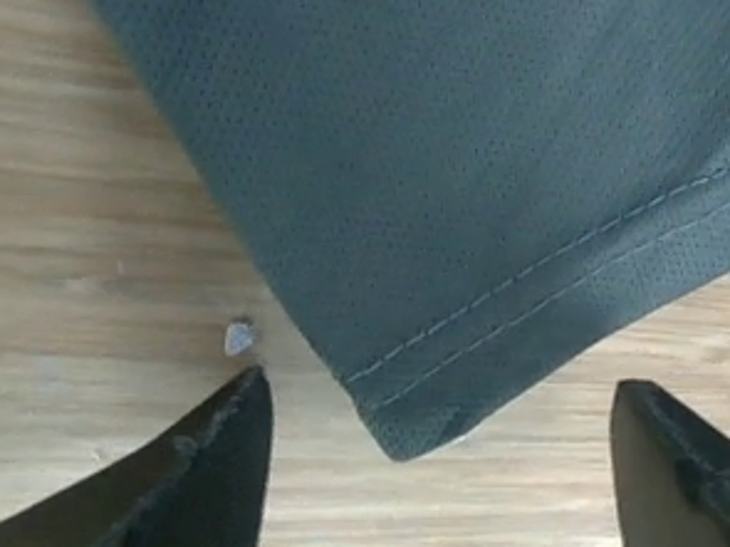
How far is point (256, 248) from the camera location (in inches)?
5.59

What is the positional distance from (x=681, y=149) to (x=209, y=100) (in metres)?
0.073

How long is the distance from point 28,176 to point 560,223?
77 millimetres

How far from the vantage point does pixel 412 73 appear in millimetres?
136

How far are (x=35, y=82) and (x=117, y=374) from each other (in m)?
0.044

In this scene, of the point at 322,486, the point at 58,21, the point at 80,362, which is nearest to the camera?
the point at 58,21

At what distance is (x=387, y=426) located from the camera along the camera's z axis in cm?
15.4

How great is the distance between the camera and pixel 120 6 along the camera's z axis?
12.2 centimetres

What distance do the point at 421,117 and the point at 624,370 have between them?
65 mm

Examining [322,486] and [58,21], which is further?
[322,486]

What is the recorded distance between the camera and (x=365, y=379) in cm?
15.2

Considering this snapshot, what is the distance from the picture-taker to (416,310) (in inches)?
5.94

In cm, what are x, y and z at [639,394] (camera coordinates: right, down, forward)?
(3.8, 1.7, 13.1)

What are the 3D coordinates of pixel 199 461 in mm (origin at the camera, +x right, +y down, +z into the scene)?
(-18, 21, 109)

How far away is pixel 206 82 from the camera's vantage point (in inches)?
5.07

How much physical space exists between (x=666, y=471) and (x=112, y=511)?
60 millimetres

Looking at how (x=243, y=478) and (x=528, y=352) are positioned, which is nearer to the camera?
(x=243, y=478)

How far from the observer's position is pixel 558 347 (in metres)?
0.159

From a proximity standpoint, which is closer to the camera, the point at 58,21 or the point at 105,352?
the point at 58,21

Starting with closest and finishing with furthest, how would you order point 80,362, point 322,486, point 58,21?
point 58,21 → point 80,362 → point 322,486

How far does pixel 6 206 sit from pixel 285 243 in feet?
0.121

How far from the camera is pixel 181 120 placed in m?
0.131

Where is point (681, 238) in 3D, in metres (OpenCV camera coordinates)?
(0.053, -0.006, 0.158)
